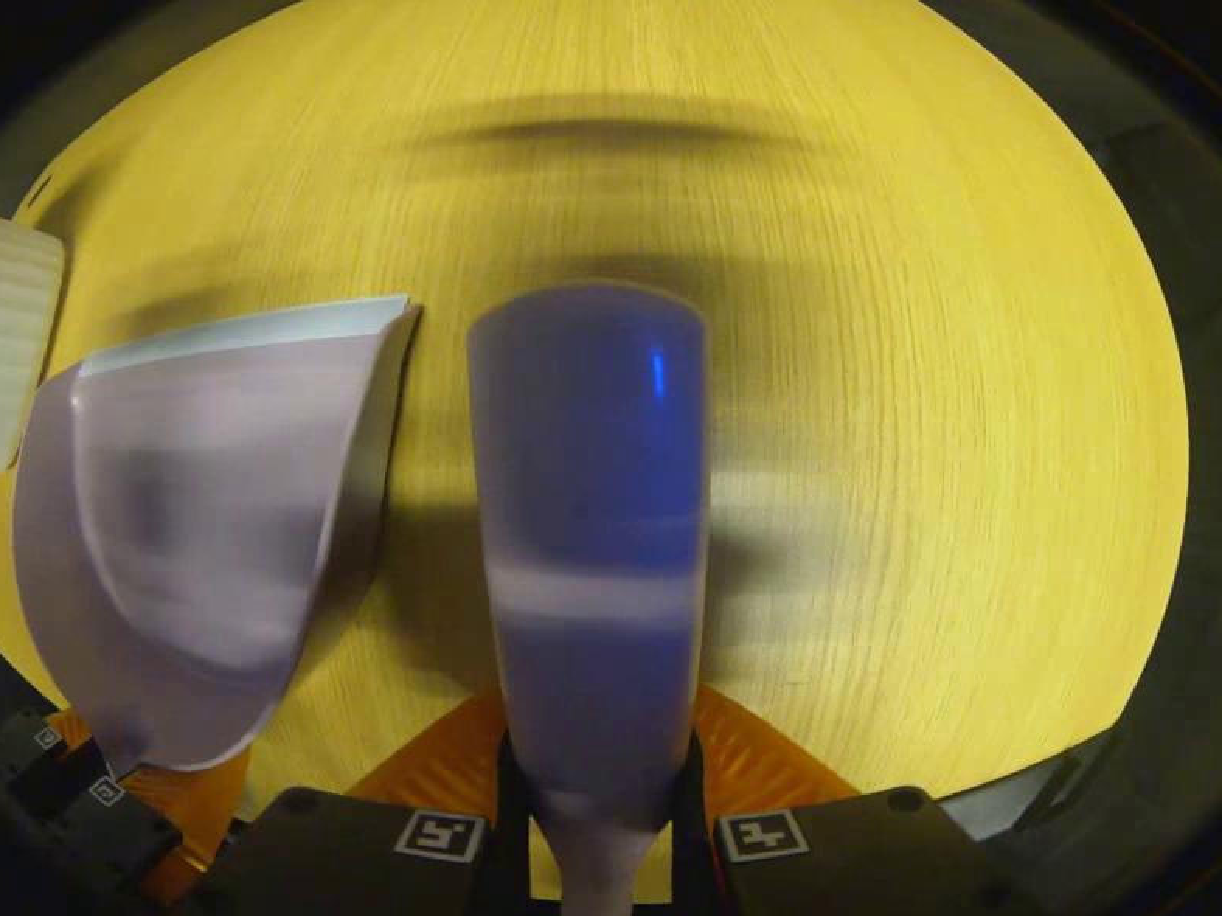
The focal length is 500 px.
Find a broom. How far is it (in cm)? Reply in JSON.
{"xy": [589, 547], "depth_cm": 7.2}
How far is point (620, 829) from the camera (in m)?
0.089
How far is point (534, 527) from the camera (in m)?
0.074
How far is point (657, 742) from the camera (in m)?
0.085
